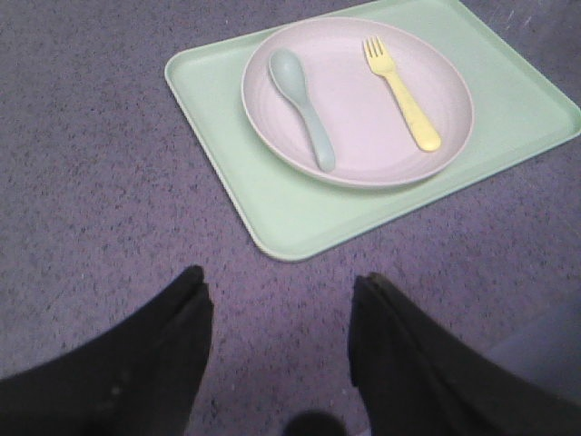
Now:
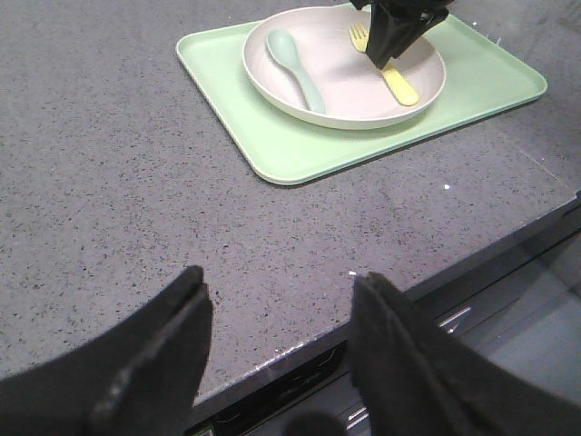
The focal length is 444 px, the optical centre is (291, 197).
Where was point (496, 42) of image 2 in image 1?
[526, 57]
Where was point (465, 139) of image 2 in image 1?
[489, 193]
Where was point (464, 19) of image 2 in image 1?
[492, 24]
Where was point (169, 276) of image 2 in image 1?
hidden
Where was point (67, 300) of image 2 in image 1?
hidden
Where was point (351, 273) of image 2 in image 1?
hidden
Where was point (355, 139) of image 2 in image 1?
[367, 195]
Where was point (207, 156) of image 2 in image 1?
[201, 220]
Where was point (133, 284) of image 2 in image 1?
hidden
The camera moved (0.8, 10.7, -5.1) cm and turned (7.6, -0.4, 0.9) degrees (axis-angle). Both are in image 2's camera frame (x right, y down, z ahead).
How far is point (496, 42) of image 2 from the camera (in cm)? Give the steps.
In image 1: (526, 57)
Lens distortion: small
Corrected for the turn = (526, 57) rotated by (-7.6, 0.4, -0.9) degrees = (521, 116)
Shift in y = 116 − 42 = 74 px
Pixels from centre = 116 − 197 = -81 px
Depth = (focal length × move down − pixels from centre × move ahead) / shift = (444 × 10.7 − (-81) × (-5.1)) / 74 = (4750.8 − 413.1) / 74 = 4337.7 / 74 = 58.6 cm
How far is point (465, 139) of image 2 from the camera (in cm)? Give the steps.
In image 1: (489, 193)
Lens distortion: small
Corrected for the turn = (489, 193) rotated by (-7.6, 0.4, -0.9) degrees = (495, 249)
Shift in y = 249 − 139 = 110 px
Pixels from centre = 249 − 197 = 52 px
Depth = (focal length × move down − pixels from centre × move ahead) / shift = (444 × 10.7 − 52 × (-5.1)) / 110 = (4750.8 − (-265.2)) / 110 = 5016 / 110 = 45.6 cm
